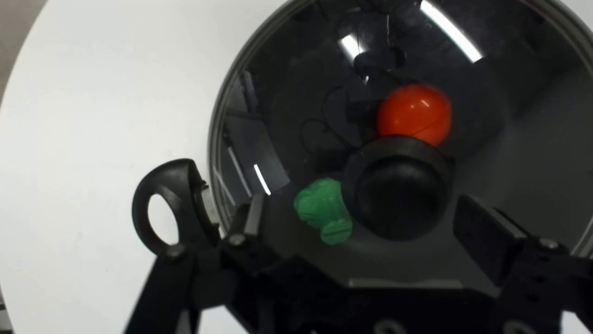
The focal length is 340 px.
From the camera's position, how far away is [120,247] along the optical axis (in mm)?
412

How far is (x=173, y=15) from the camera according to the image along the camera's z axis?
0.340 meters

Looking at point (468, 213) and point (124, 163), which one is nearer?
point (468, 213)

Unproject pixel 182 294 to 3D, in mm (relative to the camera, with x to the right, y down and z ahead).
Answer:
(-30, 34, 91)

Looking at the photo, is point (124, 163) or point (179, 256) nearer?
point (179, 256)

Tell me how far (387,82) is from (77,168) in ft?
1.187

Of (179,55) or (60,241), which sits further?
(60,241)

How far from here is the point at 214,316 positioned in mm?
407

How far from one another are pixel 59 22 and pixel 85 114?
0.324 feet

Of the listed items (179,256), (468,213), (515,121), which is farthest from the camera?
(515,121)

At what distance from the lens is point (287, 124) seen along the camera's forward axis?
0.329 meters

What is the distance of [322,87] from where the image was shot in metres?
0.316

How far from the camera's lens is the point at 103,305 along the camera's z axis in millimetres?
437

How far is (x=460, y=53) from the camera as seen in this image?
0.944ft

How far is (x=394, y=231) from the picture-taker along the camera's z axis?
18.8 cm

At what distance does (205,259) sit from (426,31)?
0.885ft

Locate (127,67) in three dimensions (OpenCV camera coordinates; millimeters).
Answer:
(-180, -106, 362)

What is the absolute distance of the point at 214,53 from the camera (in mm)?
341

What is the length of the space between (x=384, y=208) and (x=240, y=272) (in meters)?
0.104

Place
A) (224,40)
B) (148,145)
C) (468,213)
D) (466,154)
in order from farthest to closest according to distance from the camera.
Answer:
(148,145) → (224,40) → (466,154) → (468,213)

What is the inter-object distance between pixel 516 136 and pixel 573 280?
20.4cm

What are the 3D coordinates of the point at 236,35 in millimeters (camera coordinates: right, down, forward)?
(-58, -129, 332)

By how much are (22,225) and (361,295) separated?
508mm
